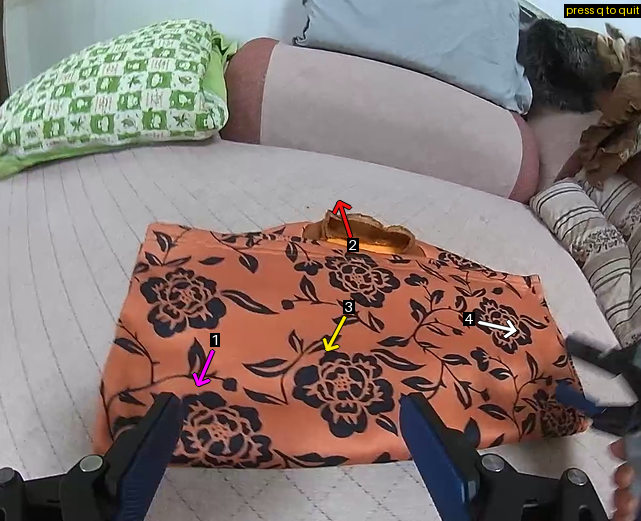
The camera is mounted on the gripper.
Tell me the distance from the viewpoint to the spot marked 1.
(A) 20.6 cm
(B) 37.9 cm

A

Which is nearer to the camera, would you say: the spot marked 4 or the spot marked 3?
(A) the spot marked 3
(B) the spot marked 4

A

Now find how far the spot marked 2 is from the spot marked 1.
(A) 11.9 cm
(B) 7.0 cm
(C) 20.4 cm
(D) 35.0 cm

D

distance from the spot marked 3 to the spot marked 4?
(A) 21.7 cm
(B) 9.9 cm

A

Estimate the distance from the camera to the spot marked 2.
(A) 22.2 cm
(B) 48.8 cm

B

